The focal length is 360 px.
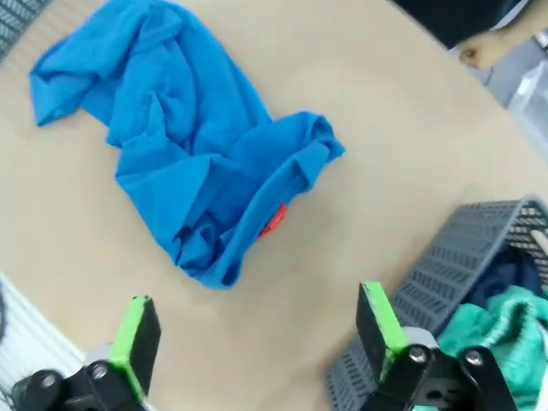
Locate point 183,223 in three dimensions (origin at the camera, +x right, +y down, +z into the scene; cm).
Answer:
(-8.8, 1.7, 33.9)

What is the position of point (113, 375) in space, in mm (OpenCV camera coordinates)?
(-46, 49, 87)

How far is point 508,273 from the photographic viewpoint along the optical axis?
316mm

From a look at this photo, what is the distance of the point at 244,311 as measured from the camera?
0.391m

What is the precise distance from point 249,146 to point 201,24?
0.147m

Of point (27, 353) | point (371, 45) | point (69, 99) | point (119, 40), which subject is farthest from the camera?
point (27, 353)

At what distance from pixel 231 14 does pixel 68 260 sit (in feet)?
1.156

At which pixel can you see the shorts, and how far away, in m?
[512, 349], 0.197 m

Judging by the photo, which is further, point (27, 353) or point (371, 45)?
point (27, 353)

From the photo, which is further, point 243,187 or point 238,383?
point 238,383

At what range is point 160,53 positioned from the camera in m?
0.343

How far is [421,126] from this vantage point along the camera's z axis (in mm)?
392

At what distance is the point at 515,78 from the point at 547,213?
146.8cm

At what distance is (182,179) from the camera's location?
1.088 feet

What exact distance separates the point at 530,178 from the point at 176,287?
0.482 m

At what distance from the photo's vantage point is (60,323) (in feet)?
1.252

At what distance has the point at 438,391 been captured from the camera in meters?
0.088

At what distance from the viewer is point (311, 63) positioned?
38.4 centimetres
